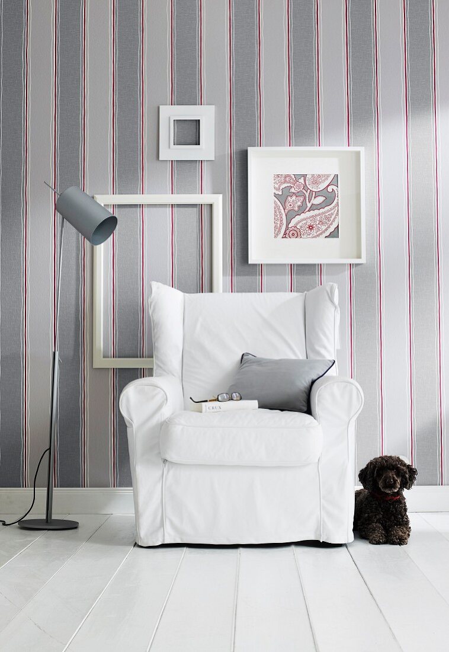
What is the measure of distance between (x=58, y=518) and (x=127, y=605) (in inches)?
46.2

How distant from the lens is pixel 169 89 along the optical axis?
2.95 meters

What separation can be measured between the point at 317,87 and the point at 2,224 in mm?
1698

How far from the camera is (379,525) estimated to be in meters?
2.25

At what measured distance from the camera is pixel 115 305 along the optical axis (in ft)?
9.59

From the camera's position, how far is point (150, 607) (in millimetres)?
1607

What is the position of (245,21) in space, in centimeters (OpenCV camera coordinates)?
(10, -151, 296)

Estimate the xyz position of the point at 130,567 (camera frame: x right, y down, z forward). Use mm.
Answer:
(-310, 791, 1956)

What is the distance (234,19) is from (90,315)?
1.62 metres

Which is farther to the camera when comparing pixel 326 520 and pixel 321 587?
pixel 326 520

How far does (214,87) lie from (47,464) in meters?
2.02

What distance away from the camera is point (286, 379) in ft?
7.73

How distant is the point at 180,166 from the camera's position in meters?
2.94

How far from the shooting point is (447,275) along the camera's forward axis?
2914 mm

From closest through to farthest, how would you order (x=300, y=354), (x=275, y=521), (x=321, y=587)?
(x=321, y=587) → (x=275, y=521) → (x=300, y=354)

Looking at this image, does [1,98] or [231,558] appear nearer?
[231,558]

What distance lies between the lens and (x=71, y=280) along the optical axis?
9.61 ft

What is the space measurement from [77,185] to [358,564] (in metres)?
2.12

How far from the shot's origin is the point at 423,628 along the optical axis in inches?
57.9

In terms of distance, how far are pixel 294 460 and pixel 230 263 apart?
1.17 metres

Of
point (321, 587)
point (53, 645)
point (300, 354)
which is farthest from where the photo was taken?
point (300, 354)

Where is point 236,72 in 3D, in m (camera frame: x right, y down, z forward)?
(0.06, -1.25, 2.95)

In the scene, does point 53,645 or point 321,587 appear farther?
point 321,587
